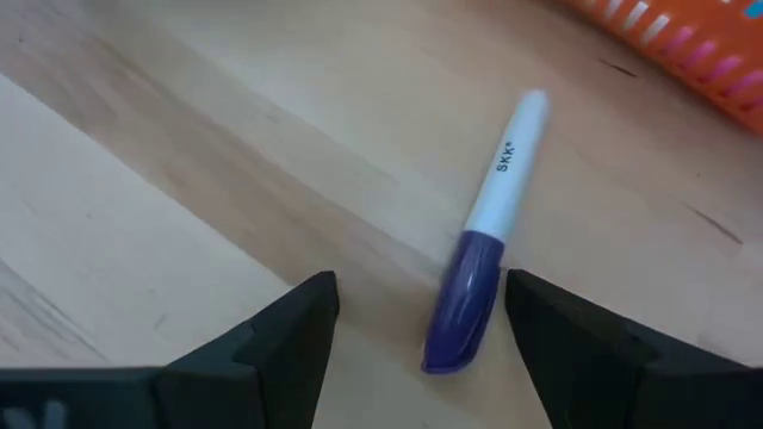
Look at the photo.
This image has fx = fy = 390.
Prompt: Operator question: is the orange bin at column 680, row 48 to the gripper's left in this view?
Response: no

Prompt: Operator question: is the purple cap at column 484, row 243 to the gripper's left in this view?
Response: no

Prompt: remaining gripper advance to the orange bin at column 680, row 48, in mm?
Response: 26 mm

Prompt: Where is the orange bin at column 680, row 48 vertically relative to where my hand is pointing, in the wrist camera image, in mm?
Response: up by 62 mm

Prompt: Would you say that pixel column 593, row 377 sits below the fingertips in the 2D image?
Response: yes

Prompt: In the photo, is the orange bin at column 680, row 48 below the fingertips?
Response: no

